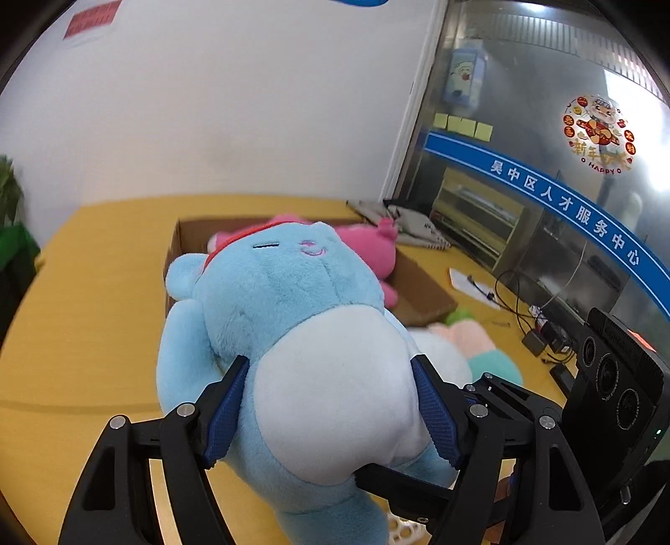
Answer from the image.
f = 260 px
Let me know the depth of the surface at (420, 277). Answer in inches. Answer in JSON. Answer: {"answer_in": 18.1}
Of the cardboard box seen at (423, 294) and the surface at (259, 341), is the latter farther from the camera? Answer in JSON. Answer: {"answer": false}
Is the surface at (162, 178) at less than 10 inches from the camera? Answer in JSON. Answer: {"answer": false}
